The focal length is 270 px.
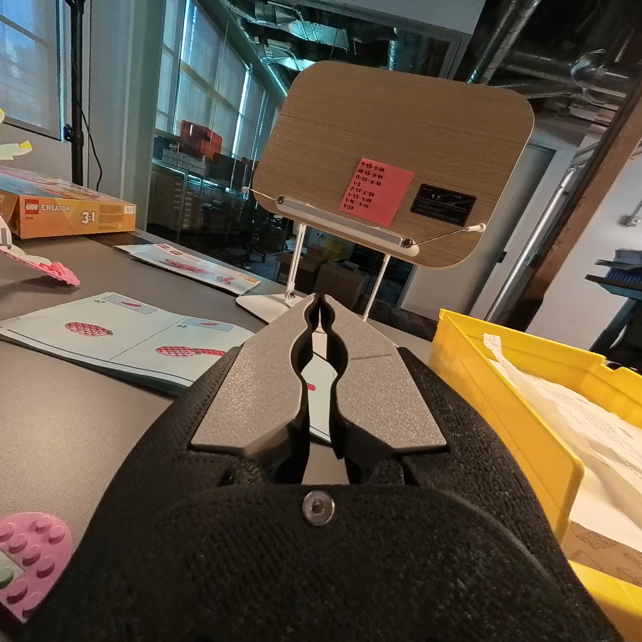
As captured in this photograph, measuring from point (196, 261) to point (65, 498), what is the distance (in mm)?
479

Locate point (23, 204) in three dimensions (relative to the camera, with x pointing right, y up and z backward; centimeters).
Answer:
(-40.7, 16.0, -36.8)

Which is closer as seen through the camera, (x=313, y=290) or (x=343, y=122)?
(x=343, y=122)

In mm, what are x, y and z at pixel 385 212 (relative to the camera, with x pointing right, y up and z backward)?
(87, 146, -364)

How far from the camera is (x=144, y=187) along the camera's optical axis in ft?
10.323

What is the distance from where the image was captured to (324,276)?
9.616ft

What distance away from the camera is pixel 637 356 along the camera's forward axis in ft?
6.556

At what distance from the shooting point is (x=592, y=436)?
0.182 metres

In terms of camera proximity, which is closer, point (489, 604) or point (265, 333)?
point (489, 604)

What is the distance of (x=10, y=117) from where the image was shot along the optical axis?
2.247 metres

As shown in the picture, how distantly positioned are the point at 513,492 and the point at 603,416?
331 mm

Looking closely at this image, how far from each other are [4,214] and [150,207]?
3712 mm

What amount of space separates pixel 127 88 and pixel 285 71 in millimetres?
2824

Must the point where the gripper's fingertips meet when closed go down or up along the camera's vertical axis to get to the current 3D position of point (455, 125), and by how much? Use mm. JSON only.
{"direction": "up", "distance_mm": 238}

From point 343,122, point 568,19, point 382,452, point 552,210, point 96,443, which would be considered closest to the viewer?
point 382,452

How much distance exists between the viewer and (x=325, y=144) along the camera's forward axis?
39.4cm

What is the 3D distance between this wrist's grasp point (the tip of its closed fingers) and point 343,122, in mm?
361

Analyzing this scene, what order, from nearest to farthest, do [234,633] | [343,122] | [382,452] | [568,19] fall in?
[234,633], [382,452], [343,122], [568,19]

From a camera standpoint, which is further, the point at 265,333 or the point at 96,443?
the point at 96,443

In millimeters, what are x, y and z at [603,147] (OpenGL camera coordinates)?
(2184, 1345, -2086)

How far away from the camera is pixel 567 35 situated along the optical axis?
244.1 cm

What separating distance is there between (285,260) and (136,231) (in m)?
2.484

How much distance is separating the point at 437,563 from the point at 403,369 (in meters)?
0.050

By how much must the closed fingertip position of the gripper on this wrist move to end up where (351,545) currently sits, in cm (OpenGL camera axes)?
(0.6, -5.1, 10.8)

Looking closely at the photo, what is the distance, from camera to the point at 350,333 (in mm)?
104

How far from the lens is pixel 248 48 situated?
4045mm

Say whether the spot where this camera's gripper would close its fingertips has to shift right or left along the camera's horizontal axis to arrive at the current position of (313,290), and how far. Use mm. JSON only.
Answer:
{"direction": "left", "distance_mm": 80}
